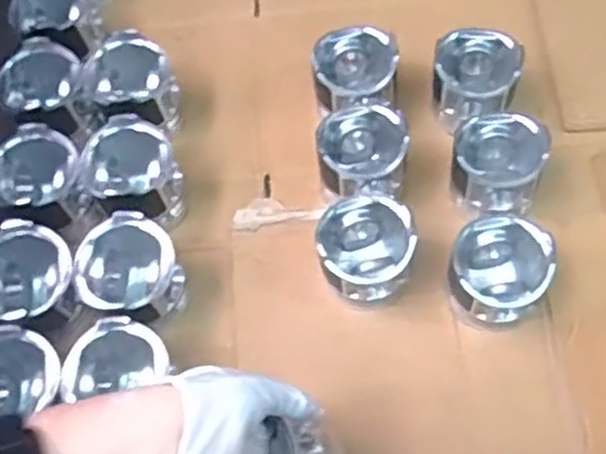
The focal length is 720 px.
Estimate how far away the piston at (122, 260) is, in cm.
63.2
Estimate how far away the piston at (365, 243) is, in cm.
64.8
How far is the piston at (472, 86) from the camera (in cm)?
72.4
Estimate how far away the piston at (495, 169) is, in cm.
68.0
